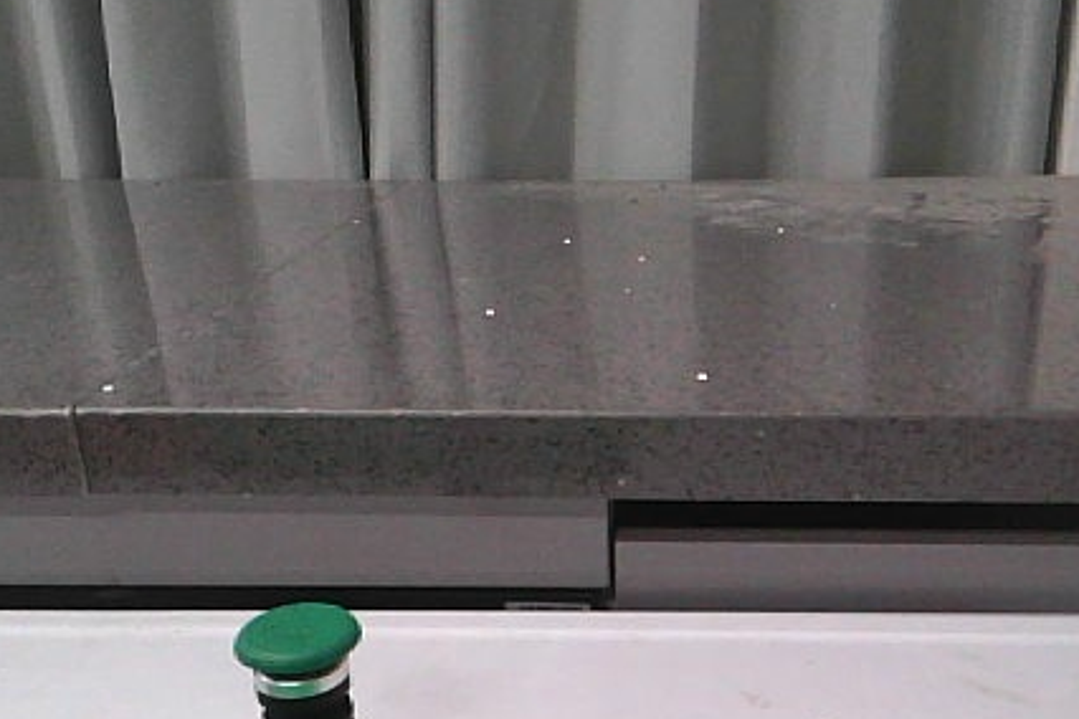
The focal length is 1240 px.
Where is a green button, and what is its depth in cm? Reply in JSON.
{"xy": [297, 639], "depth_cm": 39.0}
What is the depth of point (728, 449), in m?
0.519
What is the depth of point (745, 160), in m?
0.993
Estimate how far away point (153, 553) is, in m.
0.563
